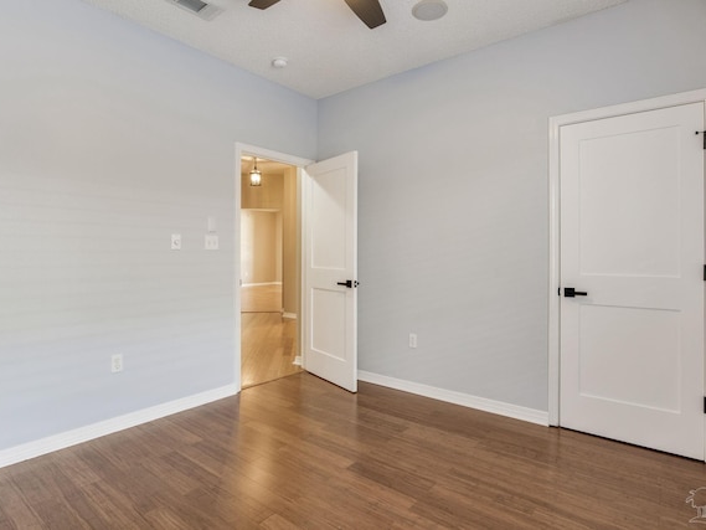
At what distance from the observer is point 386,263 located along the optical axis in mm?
3746

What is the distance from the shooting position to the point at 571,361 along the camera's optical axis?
2.75 metres

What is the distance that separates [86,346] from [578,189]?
350 centimetres

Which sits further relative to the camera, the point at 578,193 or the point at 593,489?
the point at 578,193

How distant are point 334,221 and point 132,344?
1945mm

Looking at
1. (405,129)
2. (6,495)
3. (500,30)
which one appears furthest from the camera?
(405,129)

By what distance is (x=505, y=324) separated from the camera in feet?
9.94

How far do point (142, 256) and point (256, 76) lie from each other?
76.5 inches

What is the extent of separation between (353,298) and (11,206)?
7.89 feet

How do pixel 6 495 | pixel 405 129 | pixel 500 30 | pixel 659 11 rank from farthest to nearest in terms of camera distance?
pixel 405 129
pixel 500 30
pixel 659 11
pixel 6 495

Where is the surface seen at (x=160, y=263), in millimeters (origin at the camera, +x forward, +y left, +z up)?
(3039, 1461, 10)

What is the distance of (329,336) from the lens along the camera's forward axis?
3844 mm

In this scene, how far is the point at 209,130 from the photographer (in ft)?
10.9

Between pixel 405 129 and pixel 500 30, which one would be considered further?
pixel 405 129

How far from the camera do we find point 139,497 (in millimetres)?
2039

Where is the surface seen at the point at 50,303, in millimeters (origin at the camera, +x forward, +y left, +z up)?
(2516, 1897, -241)

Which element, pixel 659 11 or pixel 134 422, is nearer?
pixel 659 11

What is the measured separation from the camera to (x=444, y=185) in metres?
3.34

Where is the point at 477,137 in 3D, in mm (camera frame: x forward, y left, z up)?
(3160, -993, 1022)

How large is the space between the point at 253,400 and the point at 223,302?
87 cm

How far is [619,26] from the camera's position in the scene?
256cm

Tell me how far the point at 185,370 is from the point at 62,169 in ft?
5.51

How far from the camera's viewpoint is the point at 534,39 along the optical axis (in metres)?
2.89
